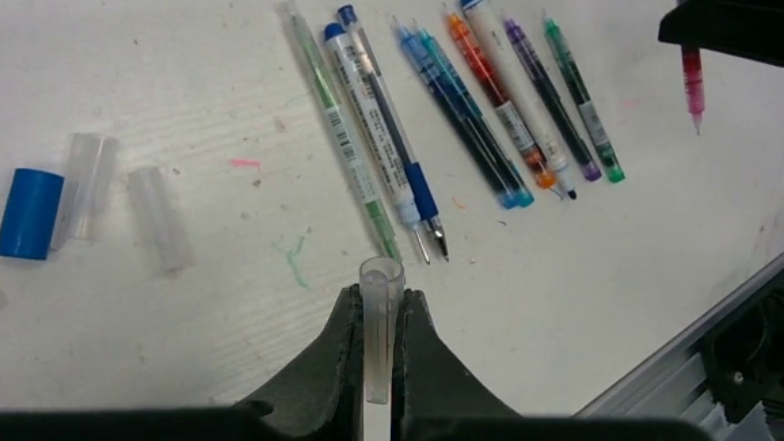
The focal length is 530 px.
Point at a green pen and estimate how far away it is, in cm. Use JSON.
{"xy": [556, 40], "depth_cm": 33.5}
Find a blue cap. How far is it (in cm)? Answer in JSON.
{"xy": [34, 192], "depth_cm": 18.0}
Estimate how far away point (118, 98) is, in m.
0.207
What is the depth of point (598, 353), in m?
0.338
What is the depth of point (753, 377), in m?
0.404
